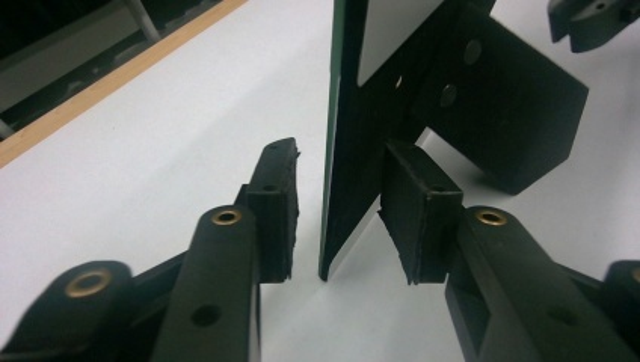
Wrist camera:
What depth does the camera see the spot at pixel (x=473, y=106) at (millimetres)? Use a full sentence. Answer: Measured from the camera, the spot at pixel (x=473, y=106) is 160 mm away.
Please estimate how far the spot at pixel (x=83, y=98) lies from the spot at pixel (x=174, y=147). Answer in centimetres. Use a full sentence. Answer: As the crow flies, the spot at pixel (x=83, y=98) to the spot at pixel (x=174, y=147) is 20.9 cm.
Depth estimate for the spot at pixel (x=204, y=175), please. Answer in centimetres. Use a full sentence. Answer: The distance from the camera to the spot at pixel (x=204, y=175) is 23.9 cm.
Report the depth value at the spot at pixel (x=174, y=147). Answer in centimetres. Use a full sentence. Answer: Looking through the camera, the spot at pixel (x=174, y=147) is about 26.6 cm away.
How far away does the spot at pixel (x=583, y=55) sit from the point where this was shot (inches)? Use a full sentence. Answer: From the viewpoint of this photo, the spot at pixel (x=583, y=55) is 10.4 in away.
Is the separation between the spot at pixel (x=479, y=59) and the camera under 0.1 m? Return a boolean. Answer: False
